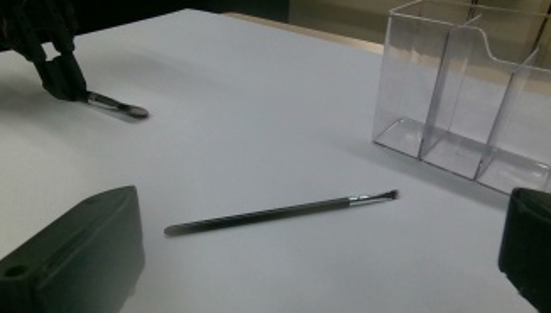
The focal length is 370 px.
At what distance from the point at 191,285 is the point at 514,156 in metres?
0.207

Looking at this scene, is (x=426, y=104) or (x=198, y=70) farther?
(x=198, y=70)

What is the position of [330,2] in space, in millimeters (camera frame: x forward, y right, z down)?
(1660, 247, -686)

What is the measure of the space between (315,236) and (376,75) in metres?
0.262

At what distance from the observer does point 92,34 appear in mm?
568

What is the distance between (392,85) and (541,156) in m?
0.103

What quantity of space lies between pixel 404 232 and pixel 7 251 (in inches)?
9.03

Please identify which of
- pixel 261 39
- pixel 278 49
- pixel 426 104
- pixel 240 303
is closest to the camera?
pixel 240 303

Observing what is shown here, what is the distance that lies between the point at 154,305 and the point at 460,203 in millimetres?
192

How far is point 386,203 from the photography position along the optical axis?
0.236m

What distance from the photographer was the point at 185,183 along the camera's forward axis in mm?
259

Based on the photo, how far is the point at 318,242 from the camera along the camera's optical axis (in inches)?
8.24

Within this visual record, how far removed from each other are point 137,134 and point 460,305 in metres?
0.270

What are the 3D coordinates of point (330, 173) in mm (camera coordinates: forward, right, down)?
(264, 40, 12)

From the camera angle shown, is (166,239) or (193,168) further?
(193,168)

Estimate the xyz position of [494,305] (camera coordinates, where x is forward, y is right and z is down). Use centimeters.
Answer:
(17.1, 10.7, 7.2)

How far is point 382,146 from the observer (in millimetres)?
293

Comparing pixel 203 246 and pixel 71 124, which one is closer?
pixel 203 246

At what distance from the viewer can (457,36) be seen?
0.219m

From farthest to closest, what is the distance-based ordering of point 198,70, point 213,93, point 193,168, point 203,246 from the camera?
1. point 198,70
2. point 213,93
3. point 193,168
4. point 203,246

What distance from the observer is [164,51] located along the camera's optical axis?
495 mm

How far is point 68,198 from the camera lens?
249 mm

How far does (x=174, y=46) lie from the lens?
1.679ft
